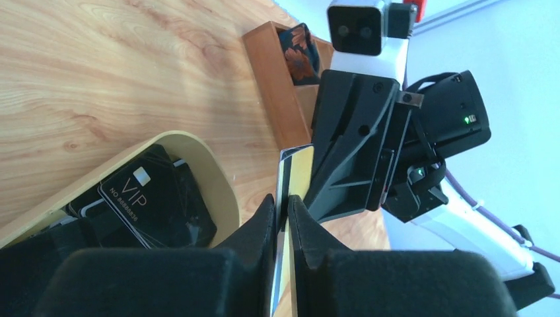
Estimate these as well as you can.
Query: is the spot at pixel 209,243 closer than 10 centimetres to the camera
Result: No
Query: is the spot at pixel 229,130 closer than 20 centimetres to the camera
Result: No
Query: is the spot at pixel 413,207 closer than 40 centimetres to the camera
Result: Yes
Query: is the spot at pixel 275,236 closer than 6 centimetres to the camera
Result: No
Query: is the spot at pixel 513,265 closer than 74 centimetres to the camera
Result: Yes
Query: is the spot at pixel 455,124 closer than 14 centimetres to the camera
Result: No
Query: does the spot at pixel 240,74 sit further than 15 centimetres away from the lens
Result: Yes
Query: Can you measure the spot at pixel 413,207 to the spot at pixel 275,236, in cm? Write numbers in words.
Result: Twenty-four centimetres
